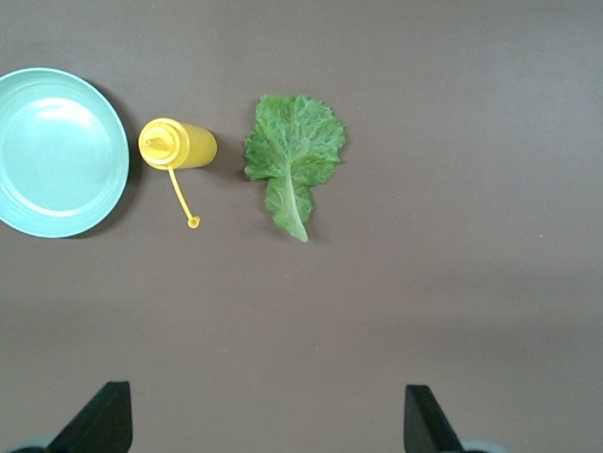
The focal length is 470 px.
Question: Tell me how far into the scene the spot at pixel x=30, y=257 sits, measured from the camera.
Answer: 597 mm.

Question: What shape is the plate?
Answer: Round

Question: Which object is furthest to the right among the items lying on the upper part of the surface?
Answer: A lettuce leaf

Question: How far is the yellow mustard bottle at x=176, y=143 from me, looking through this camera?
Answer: 422 mm.

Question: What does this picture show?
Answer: A turquoise plate, a yellow squeeze bottle and a green lettuce leaf lie on a grey-brown surface, with two dark gripper fingers at the bottom edge.

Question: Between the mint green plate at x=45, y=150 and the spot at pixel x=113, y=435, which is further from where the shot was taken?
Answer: The mint green plate at x=45, y=150.

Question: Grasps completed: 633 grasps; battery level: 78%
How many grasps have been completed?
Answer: 633 grasps

